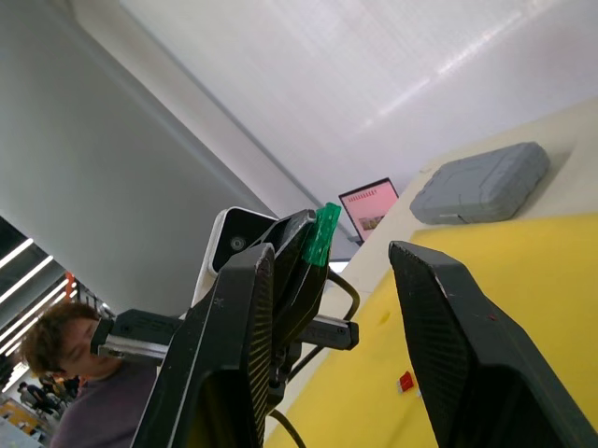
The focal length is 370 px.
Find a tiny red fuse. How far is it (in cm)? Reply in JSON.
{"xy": [405, 382], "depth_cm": 37.2}
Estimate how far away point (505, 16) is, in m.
0.660
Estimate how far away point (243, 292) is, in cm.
7.1
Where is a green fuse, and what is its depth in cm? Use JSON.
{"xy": [324, 235], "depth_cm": 11.3}
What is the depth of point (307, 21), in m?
0.936
